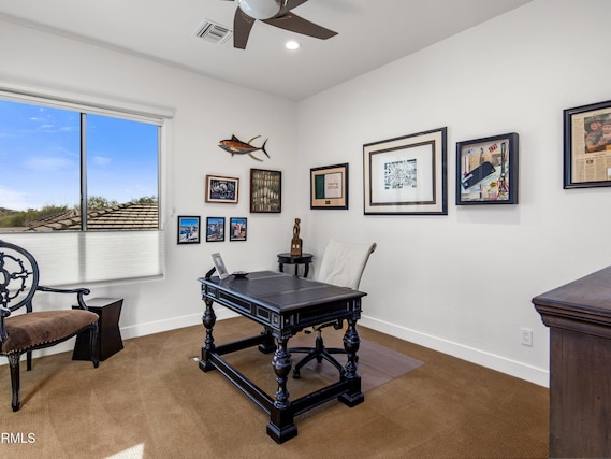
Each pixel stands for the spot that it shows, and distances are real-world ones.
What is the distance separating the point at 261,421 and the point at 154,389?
0.91 meters

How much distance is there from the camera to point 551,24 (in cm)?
252

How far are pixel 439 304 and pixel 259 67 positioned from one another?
3.11 metres

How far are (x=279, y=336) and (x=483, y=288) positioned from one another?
1940mm

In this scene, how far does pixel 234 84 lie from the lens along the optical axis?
422cm

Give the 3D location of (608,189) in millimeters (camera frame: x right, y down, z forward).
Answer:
(2020, -266, 2287)

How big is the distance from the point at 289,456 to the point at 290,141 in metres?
3.89

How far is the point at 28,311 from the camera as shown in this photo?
2842 millimetres

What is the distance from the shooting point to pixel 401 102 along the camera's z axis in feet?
11.7

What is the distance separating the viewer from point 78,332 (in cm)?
261

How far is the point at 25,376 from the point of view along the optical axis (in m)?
2.62

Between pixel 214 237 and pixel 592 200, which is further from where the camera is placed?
pixel 214 237

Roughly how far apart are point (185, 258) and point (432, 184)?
278cm

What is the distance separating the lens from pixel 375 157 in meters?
3.82

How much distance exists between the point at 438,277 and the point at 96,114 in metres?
3.69

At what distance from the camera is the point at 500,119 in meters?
2.81

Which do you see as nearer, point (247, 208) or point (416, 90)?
point (416, 90)

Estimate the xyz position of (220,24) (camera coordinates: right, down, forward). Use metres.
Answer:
(-0.72, -1.73, 2.86)

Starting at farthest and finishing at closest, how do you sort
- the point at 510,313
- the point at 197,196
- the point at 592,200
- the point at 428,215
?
the point at 197,196
the point at 428,215
the point at 510,313
the point at 592,200

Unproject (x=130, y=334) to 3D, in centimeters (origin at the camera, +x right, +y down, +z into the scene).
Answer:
(-182, 109, 350)

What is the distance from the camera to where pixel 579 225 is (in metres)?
2.42

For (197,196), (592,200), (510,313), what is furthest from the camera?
(197,196)
